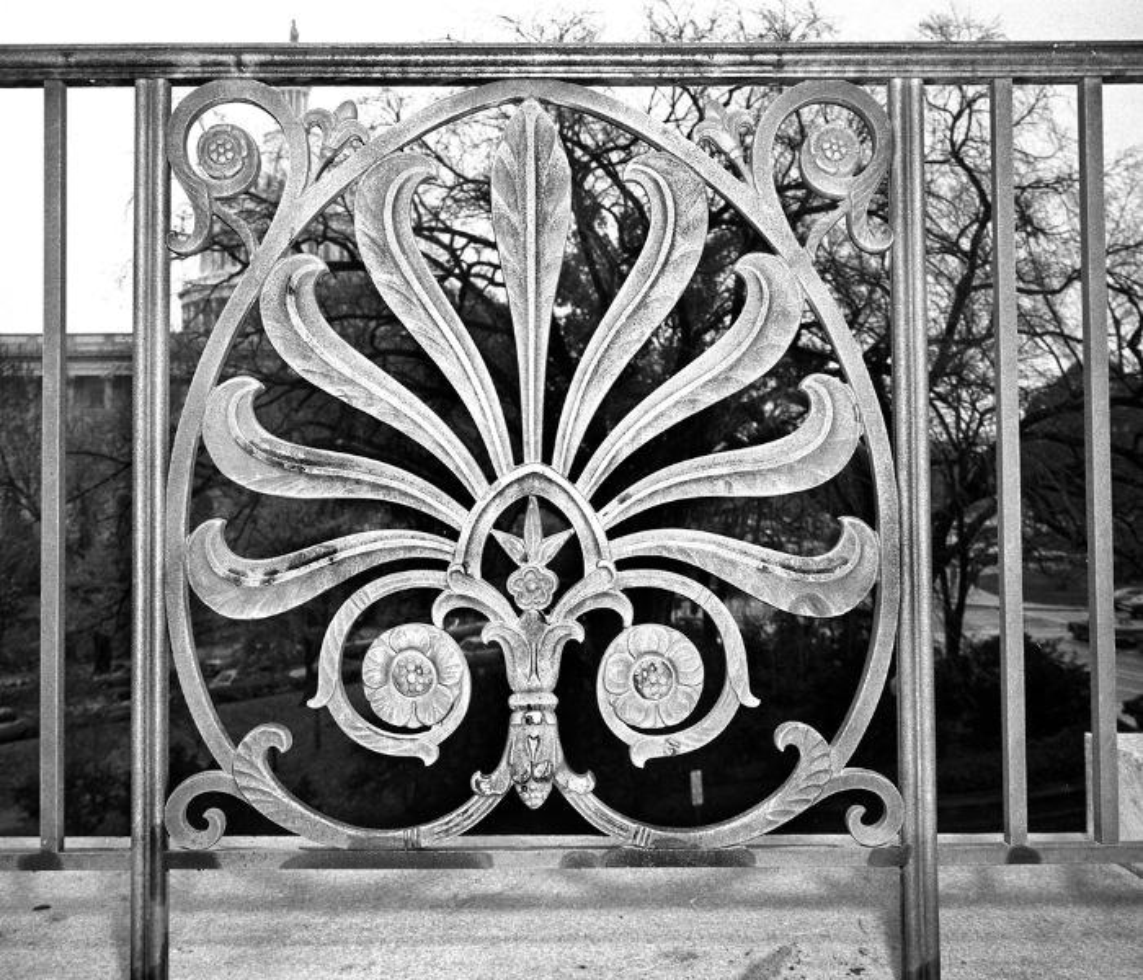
| width (the stylized palmette ornament at (534, 481)) (m) | 0.71 |
| larger object (the pointed central leaf at (531, 247) vs the vertical railing baluster at (53, 467)) | vertical railing baluster |
| the pointed central leaf at (531, 247) width across (m) | 0.07 |
